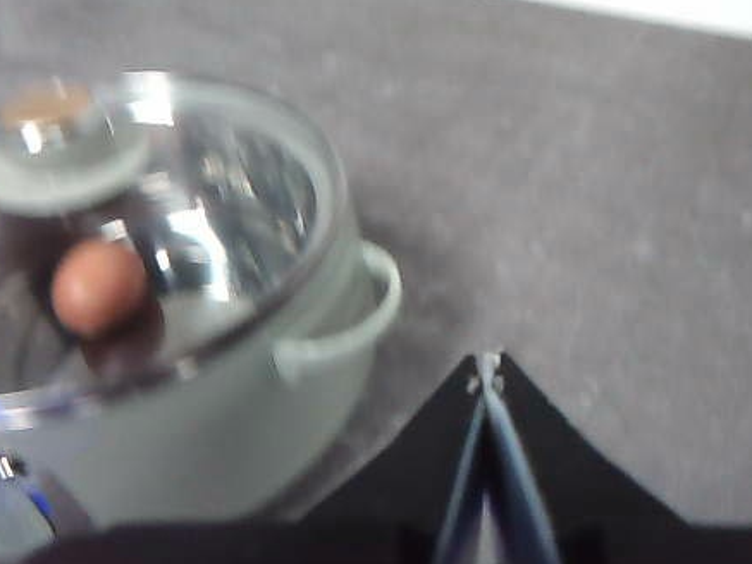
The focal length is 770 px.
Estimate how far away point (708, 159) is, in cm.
61.1
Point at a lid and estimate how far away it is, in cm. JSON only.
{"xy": [203, 174], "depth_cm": 45.5}
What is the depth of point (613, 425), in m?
0.44
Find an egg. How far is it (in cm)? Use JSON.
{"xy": [100, 279], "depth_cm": 40.3}
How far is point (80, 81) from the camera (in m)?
0.71
